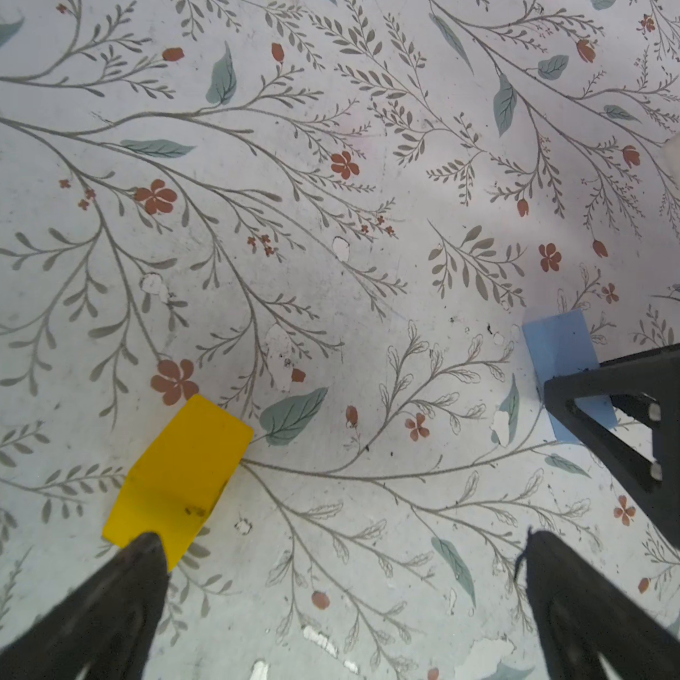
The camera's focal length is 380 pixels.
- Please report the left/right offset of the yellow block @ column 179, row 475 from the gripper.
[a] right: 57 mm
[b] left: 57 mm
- b
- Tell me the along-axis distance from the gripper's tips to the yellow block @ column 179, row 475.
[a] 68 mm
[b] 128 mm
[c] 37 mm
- c
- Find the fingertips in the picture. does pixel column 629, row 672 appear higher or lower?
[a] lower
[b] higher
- a
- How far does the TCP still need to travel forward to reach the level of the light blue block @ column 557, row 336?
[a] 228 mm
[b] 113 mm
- b
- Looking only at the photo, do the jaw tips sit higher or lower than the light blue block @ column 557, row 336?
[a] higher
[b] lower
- b
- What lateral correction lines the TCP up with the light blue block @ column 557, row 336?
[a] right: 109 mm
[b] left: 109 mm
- a
